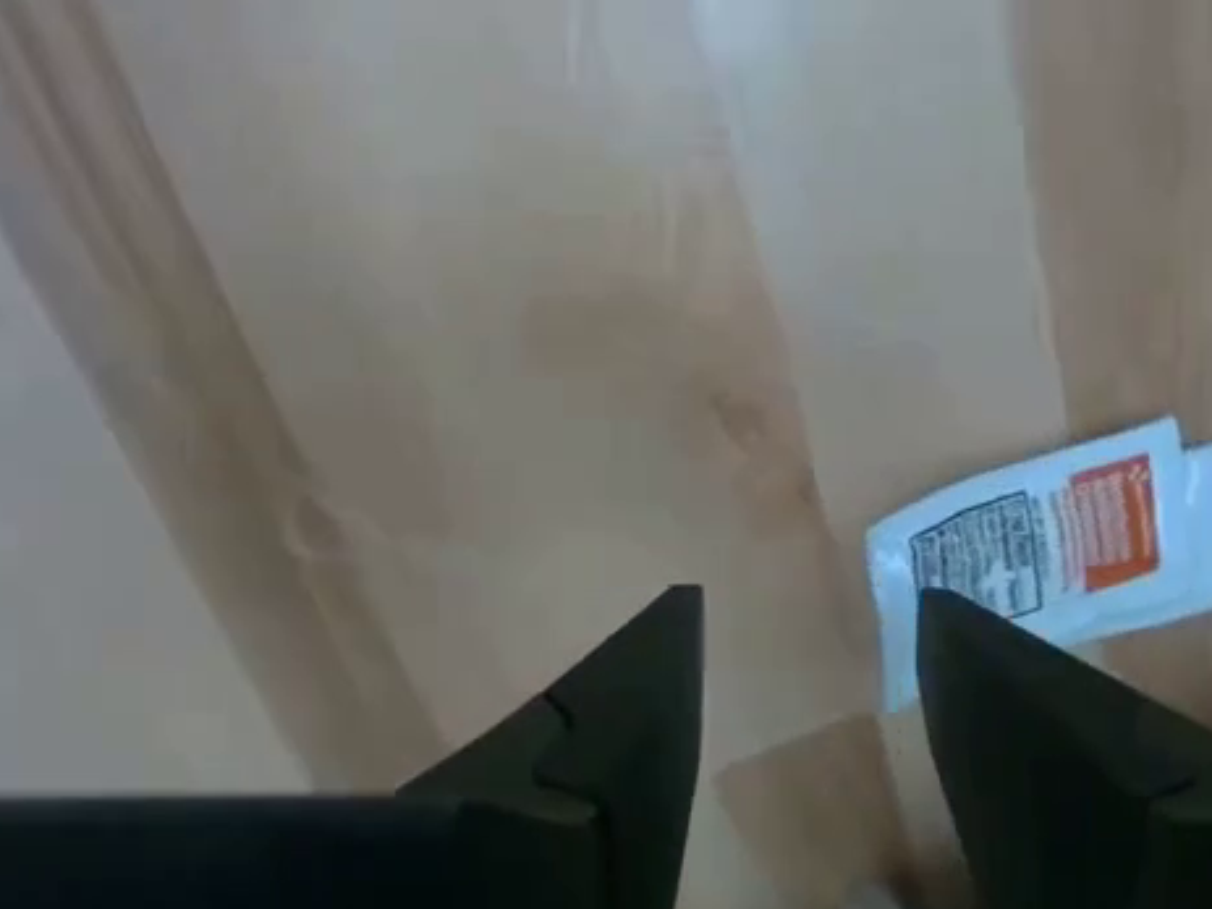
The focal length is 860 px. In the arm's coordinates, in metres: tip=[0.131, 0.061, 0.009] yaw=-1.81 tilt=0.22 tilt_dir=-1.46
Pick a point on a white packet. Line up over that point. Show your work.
White packet: pixel (1077, 538)
Going straight down, the gripper lands at: (757, 531)
Offset right in the image ~ 0.058 m
Offset up in the image ~ -0.005 m
Image right, in the arm's axes = (cos(yaw), sin(yaw)) = (cos(-1.81), sin(-1.81)) = (-0.237, -0.972)
Image up, in the arm's axes = (-sin(yaw), cos(yaw)) = (0.972, -0.237)
Move = offset right * image right + offset up * image up = 0.058 * (-0.237, -0.972) + (-0.005) * (0.972, -0.237) = (-0.019, -0.055) m
Target = tip + move = (0.131, 0.061) + (-0.019, -0.055) = (0.112, 0.006) m
Distance to move = sqrt((-0.019)**2 + (-0.055)**2) = 0.058 m
Lined up before the move (within 0.02 m)? 0.058 >= 0.02, so no
